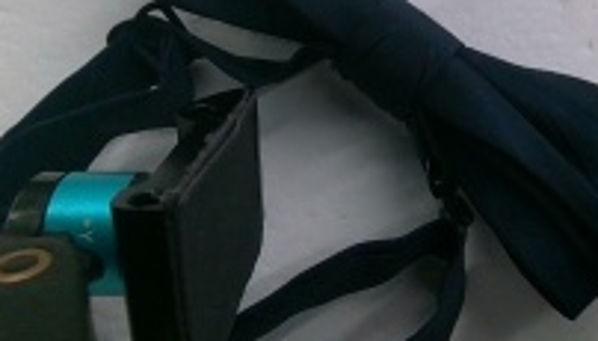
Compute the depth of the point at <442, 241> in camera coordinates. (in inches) approximately 4.8 inches
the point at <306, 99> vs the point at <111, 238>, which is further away the point at <306, 99>
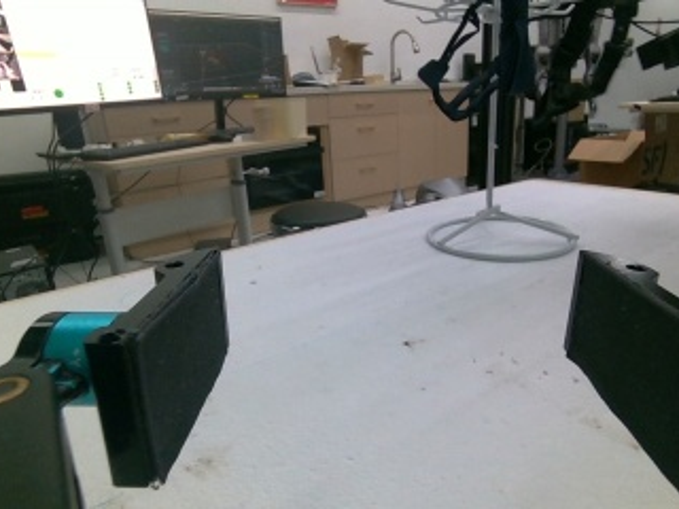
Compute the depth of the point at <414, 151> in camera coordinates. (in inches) approximately 129.2 inches
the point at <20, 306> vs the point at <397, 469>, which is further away the point at <20, 306>
